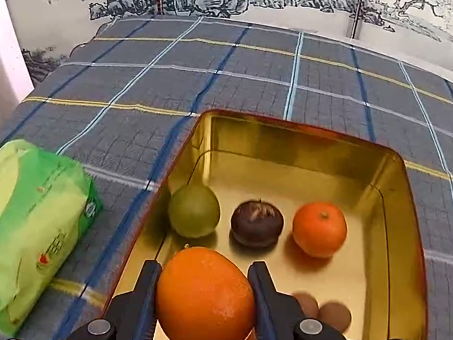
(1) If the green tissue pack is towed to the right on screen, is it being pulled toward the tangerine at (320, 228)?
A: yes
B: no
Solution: A
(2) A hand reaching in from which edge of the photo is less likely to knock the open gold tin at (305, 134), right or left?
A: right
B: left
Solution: B
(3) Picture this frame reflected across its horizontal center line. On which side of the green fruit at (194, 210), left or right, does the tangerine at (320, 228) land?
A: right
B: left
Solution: A
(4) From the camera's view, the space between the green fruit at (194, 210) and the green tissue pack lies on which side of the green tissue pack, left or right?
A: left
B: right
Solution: B
